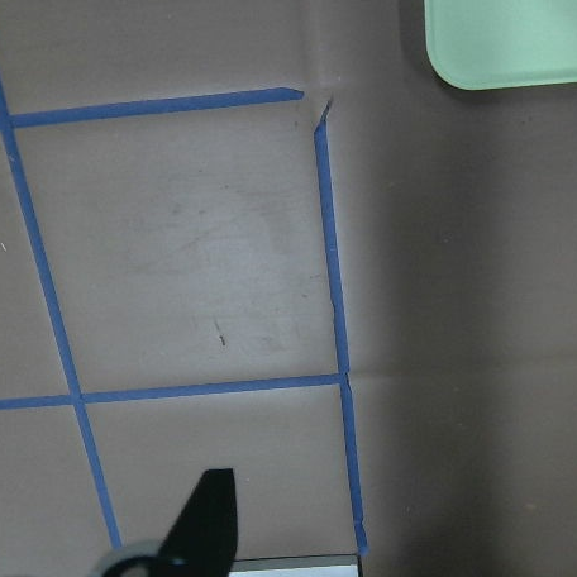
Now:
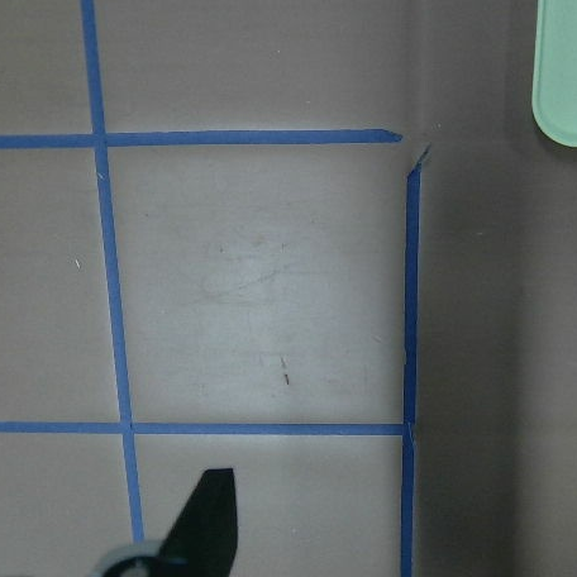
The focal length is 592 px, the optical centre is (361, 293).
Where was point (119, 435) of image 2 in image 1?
[71, 406]
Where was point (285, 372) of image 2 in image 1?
[220, 334]
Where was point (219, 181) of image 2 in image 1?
[129, 154]
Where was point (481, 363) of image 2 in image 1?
[406, 310]
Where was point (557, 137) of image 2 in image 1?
[456, 82]
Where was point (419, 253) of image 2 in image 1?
[334, 208]
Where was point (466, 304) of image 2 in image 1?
[385, 254]
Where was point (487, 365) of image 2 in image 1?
[412, 310]
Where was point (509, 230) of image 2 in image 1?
[419, 179]
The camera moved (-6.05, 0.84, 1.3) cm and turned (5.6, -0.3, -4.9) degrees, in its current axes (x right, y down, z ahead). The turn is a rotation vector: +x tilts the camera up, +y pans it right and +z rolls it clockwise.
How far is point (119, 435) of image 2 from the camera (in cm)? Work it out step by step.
Same point in image 1: (71, 406)
Lens distortion: small
Corrected for the turn = (71, 406) rotated by (-5.6, 0.3, 4.9) degrees = (57, 441)
Disparity in x = 57 - 119 = -62 px
Pixels from centre = 57 - 361 = -304 px
Depth = (focal length * move right - pixels from centre * move ahead) / disparity = (592 * (-6.05) - (-304) * 1.3) / (-62) = (-3581.6 - (-395.2)) / (-62) = -3186.4 / (-62) = 51.4 cm
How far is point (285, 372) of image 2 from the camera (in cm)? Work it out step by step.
Same point in image 1: (220, 334)
Lens distortion: small
Corrected for the turn = (220, 334) rotated by (-5.6, 0.3, 4.9) degrees = (216, 380)
Disparity in x = 216 - 285 = -69 px
Pixels from centre = 216 - 361 = -145 px
Depth = (focal length * move right - pixels from centre * move ahead) / disparity = (592 * (-6.05) - (-145) * 1.3) / (-69) = (-3581.6 - (-188.5)) / (-69) = -3393.1 / (-69) = 49.2 cm
